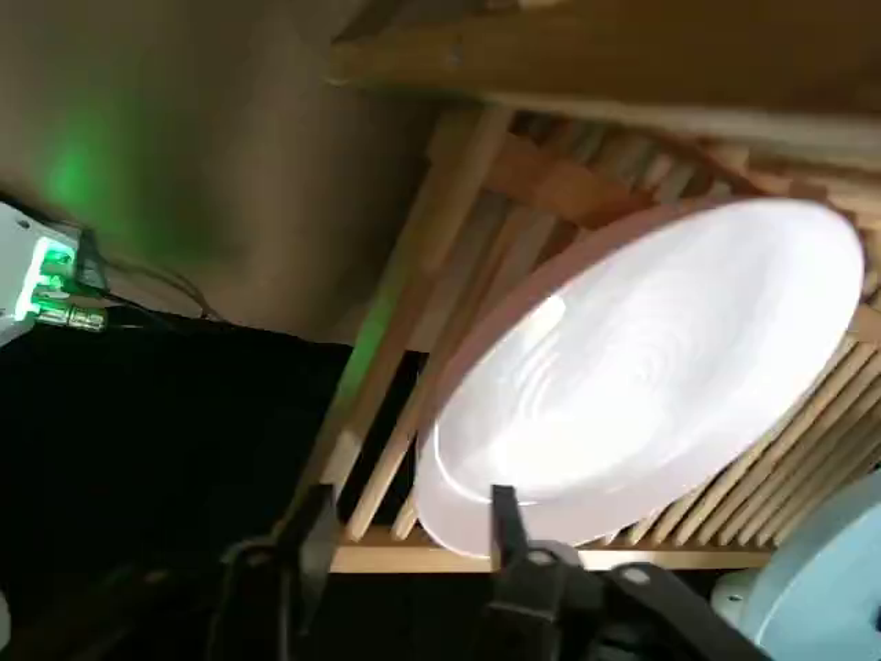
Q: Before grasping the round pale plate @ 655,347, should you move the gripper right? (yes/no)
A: yes
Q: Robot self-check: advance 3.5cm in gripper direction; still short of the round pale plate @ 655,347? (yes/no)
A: yes
